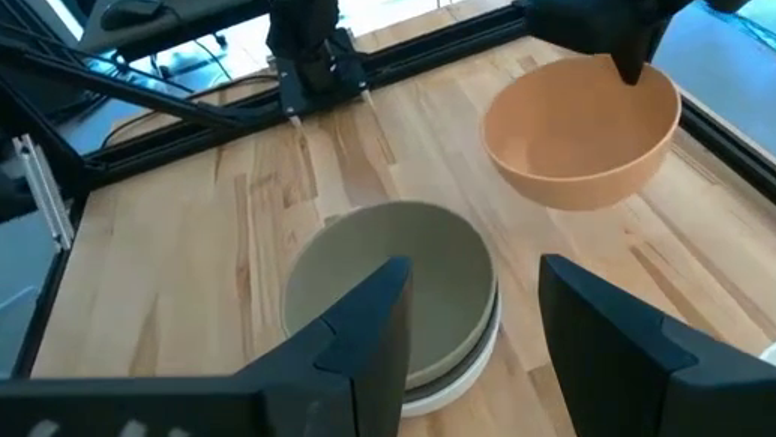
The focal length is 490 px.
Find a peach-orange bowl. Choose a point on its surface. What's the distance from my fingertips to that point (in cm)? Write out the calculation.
Where the fingertips would meet: at (482, 274), depth ≈ 10.9 cm
Peach-orange bowl: at (578, 129), depth ≈ 42.1 cm
Forward = object depth - fingertip depth = 42.1 - 10.9 = 31.2 cm
Right of the fingertips ≈ 11.3 cm
Down from the fingertips ≈ -7.2 cm
Straight-line distance = √(forward² + right² + down²) = √(31.2² + 11.3² + (-7.2)²) = 34.0 cm
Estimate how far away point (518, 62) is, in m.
0.700
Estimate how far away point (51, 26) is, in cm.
292.9
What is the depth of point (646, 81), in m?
0.395
